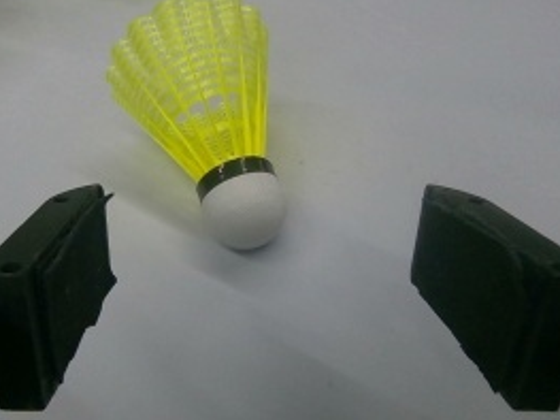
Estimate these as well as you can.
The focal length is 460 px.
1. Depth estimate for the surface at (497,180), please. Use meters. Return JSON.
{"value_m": 0.172}
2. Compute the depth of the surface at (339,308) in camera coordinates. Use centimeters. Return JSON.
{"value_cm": 14.0}
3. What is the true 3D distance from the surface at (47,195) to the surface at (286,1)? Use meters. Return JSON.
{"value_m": 0.181}
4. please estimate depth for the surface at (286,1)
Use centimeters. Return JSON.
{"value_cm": 27.3}
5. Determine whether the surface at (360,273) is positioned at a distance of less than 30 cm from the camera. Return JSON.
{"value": true}
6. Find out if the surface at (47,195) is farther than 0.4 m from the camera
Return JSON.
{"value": false}
